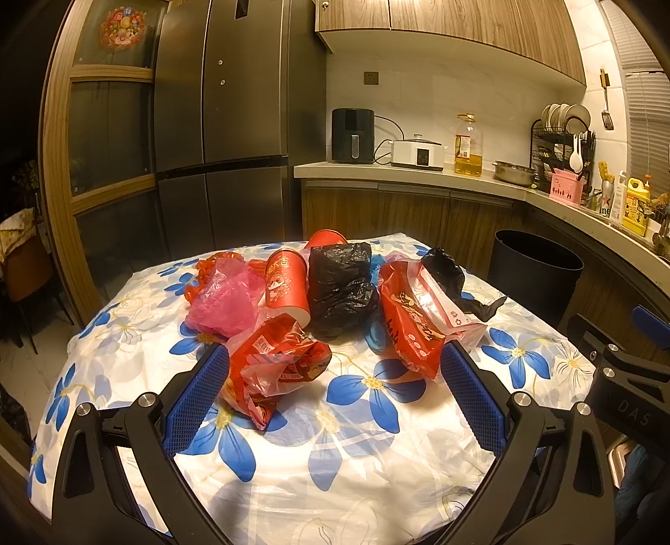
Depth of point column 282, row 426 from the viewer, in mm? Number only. 186
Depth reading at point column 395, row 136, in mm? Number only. 1318
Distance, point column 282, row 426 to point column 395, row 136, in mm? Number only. 1515
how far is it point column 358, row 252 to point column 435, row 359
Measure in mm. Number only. 154
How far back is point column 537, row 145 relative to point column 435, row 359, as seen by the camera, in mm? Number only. 878
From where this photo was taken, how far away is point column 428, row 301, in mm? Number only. 284
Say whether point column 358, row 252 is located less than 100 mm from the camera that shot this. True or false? false
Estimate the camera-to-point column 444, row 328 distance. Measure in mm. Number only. 259
